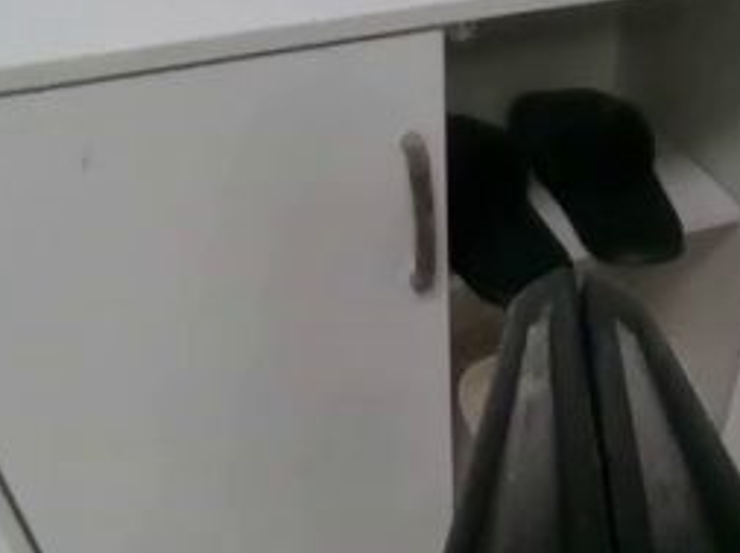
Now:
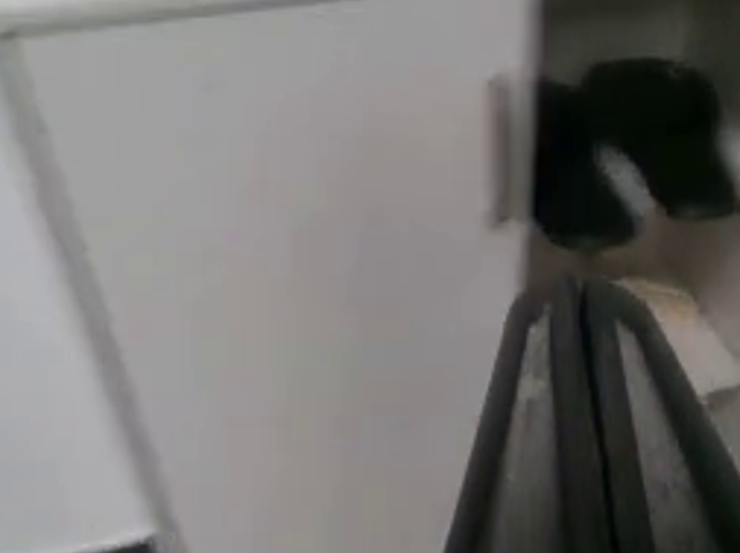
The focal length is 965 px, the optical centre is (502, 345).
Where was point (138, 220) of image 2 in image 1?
[12, 313]
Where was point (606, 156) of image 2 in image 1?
[537, 199]
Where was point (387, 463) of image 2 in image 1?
[316, 541]
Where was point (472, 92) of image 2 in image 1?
[384, 152]
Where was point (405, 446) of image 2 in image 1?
[334, 521]
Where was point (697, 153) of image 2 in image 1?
[634, 191]
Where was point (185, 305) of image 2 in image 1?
[75, 399]
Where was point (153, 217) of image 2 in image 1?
[29, 309]
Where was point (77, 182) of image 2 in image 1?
out of view
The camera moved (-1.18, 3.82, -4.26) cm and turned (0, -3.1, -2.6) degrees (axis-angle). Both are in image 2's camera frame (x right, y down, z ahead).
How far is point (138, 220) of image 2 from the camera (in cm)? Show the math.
Same point in image 1: (12, 313)
Lens distortion: small
Without the rotation = (12, 313) rotated by (0, 3.1, 2.6) degrees = (78, 293)
Shift in y = 293 − 220 = 73 px
Pixels from centre = 293 − 345 = -52 px
Depth = (focal length × move down − pixels from centre × move ahead) ÷ shift = (965 × 3.82 − (-52) × (-4.26)) ÷ 73 = (3686.3 − 221.52) ÷ 73 = 3464.78 ÷ 73 = 47.5 cm
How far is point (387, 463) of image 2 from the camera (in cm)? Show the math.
Same point in image 1: (316, 541)
Lens distortion: small
Without the rotation = (316, 541) rotated by (0, 3.1, 2.6) degrees = (361, 532)
Shift in y = 532 − 463 = 69 px
Pixels from centre = 532 − 345 = 187 px
Depth = (focal length × move down − pixels from centre × move ahead) ÷ shift = (965 × 3.82 − 187 × (-4.26)) ÷ 69 = (3686.3 − (-796.62)) ÷ 69 = 4482.92 ÷ 69 = 65.0 cm
